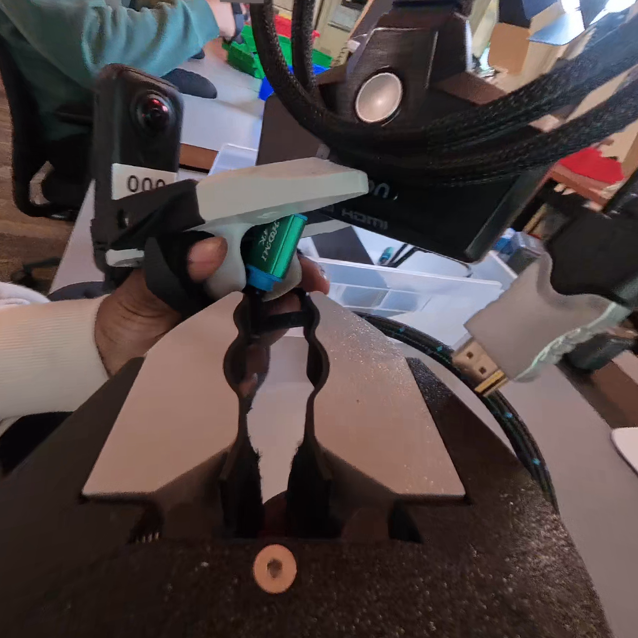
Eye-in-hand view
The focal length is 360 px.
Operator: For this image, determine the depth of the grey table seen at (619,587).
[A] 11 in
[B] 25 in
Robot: [A]
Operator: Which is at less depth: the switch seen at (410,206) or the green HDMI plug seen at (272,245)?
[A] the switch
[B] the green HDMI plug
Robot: [A]
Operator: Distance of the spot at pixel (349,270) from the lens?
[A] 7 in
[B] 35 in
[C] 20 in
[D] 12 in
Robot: [D]
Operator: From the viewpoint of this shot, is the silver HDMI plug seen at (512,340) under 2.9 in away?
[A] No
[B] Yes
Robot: [A]
